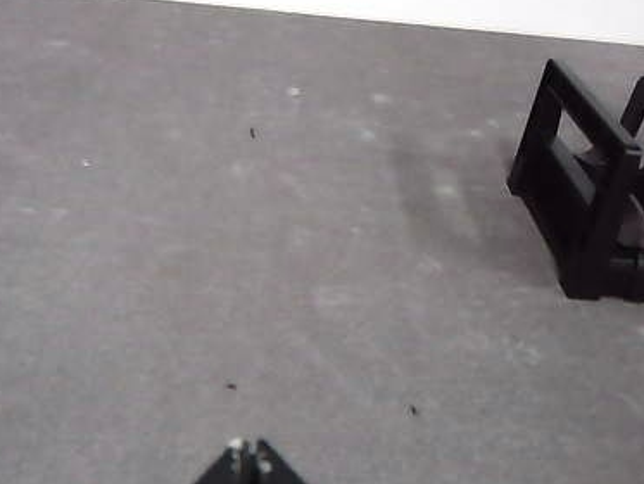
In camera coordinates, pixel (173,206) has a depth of 0.42 m.
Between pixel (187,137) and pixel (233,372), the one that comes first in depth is pixel (233,372).
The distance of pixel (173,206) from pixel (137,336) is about 0.11 m.
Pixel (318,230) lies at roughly 0.42 m from the camera.
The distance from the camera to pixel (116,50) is 0.61 m.
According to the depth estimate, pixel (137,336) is 0.32 m from the camera.
